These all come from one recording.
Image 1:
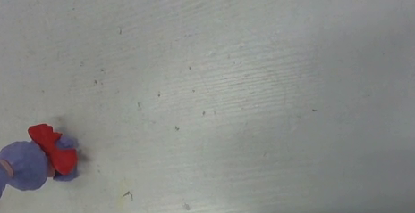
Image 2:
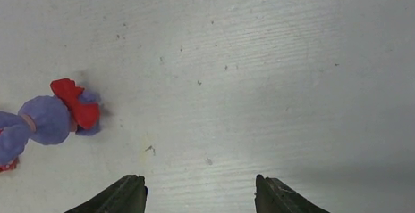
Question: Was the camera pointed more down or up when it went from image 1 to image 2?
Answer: Down

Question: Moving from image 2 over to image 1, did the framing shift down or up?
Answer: Up

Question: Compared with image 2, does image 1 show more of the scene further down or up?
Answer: Up

